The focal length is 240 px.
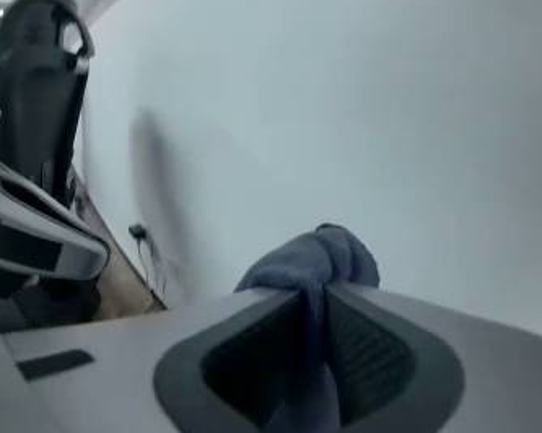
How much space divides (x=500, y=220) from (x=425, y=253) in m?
0.100

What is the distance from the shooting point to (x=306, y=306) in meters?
0.111

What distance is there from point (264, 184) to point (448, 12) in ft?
1.219

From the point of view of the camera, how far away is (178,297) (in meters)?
0.901

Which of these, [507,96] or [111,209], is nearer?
[507,96]

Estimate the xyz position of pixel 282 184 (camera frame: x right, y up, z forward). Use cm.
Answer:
(1.8, 5.2, 40.3)

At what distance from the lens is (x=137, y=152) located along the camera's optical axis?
81.2 cm

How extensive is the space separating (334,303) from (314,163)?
0.898 feet

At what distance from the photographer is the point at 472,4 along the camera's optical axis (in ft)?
0.468

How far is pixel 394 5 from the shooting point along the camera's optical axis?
7.80 inches

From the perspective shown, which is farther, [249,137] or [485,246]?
[249,137]

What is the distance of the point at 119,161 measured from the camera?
99.3 centimetres

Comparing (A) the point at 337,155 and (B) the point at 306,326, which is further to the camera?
(A) the point at 337,155

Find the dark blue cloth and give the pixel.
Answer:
[316, 258]

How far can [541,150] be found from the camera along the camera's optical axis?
0.155 m

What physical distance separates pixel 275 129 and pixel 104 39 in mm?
1193

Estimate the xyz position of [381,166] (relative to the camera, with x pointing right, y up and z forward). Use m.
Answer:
(0.138, 0.059, 0.282)

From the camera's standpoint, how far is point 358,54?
251 millimetres
